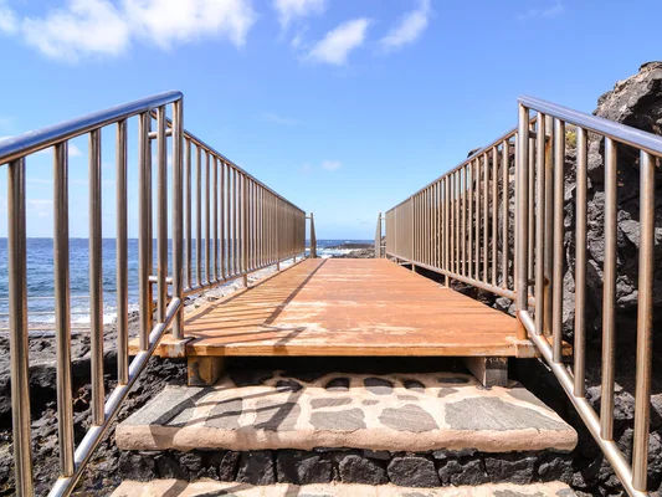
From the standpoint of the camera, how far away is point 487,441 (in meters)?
1.37

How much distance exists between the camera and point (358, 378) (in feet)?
6.04

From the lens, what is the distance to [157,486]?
1405mm

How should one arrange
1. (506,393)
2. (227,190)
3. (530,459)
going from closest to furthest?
(530,459) → (506,393) → (227,190)

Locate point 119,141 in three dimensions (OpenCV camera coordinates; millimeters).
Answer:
(-811, -413, 1421)

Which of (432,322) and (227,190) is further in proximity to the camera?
(227,190)

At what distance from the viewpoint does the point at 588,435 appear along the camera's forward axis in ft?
8.24

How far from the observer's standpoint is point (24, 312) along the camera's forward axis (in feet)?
3.18

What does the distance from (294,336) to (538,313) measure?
1.17 meters

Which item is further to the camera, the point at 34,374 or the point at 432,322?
the point at 34,374

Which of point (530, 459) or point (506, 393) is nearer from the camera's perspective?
point (530, 459)

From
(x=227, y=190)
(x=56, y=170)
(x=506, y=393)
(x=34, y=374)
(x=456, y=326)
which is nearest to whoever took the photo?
(x=56, y=170)

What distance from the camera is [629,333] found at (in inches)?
121

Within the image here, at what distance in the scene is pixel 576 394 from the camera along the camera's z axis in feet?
4.23

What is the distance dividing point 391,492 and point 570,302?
93.2 inches

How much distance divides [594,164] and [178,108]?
2.87 meters

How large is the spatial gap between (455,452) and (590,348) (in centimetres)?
265

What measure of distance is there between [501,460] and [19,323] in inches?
64.9

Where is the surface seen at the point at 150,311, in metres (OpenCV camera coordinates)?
(-0.79, 0.28, 1.62)

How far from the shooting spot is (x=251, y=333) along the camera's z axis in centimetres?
196

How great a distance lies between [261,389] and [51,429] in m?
3.76

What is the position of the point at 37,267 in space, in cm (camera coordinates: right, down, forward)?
(-2256, 149, 2863)

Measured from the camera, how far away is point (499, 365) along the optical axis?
173cm
